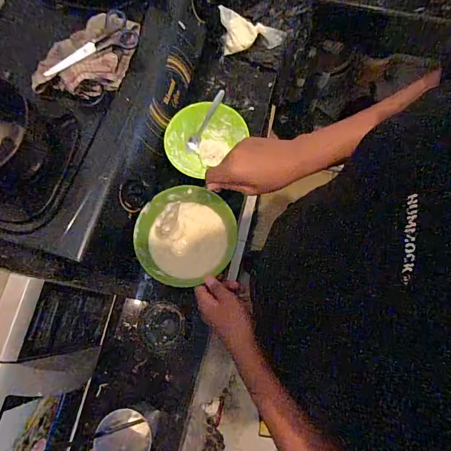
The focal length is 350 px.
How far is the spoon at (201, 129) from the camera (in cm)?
66.9
